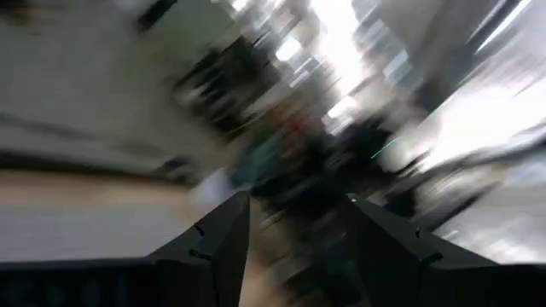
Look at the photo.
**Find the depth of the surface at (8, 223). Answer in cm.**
Approx. 26.6 cm

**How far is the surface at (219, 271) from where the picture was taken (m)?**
Approx. 0.063 m

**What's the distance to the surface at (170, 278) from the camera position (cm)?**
Approx. 3.9 cm

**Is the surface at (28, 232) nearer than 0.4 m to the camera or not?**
Yes

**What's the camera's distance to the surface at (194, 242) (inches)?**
Approx. 2.6 in

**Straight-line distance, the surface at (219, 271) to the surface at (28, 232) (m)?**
Approx. 0.320 m

